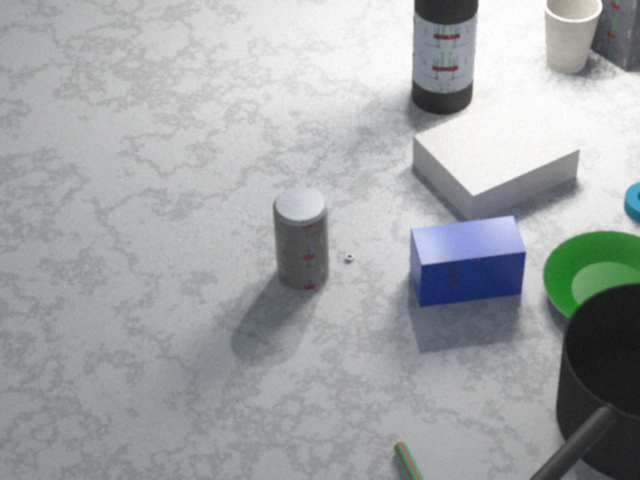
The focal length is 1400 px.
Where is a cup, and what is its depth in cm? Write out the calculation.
Pixel: (569, 32)
Opposite edges: (545, 37), (592, 37)
Size in the image = 592 − 545 = 47 px
Actual size ≈ 6.6 cm
Distance from the camera = focal length × actual size / size in the image = 1400 × 6.6 / 47 = 196.6 cm
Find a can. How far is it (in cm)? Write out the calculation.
Pixel: (301, 238)
Opposite edges: (299, 187), (303, 290)
Size in the image = √((303 − 299)² + (290 − 187)²) = 103 px
Actual size ≈ 13.2 cm
Distance from the camera = focal length × actual size / size in the image = 1400 × 13.2 / 103 = 179.4 cm
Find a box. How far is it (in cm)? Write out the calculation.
Pixel: (467, 261)
Opposite edges: (409, 268), (525, 254)
Size in the image = √((525 − 409)² + (268 − 254)²) = 117 px
Actual size ≈ 14.5 cm
Distance from the camera = focal length × actual size / size in the image = 1400 × 14.5 / 117 = 173.5 cm
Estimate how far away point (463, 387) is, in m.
1.620
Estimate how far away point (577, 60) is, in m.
2.009
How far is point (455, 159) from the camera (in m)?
1.827
